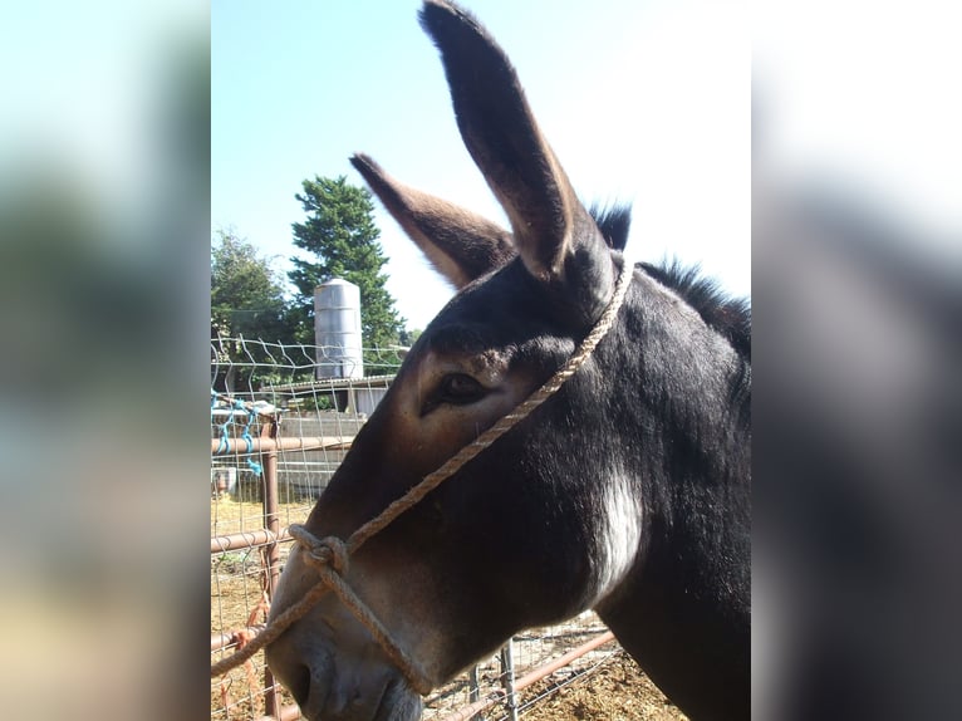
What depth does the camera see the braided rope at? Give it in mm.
709
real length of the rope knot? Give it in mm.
68
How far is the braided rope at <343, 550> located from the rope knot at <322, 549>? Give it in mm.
22
